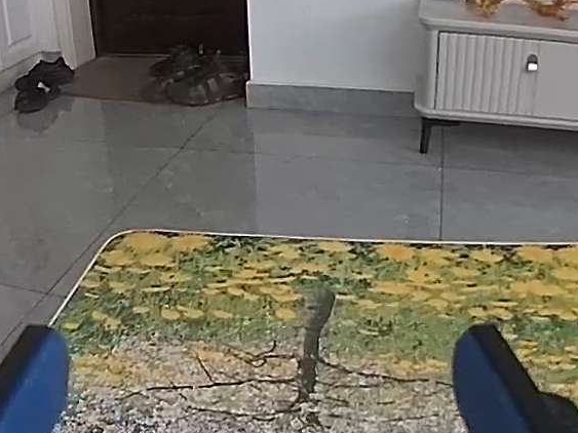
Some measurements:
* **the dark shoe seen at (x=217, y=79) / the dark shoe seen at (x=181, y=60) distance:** 24.2 cm.
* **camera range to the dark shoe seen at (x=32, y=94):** 237.6 cm.
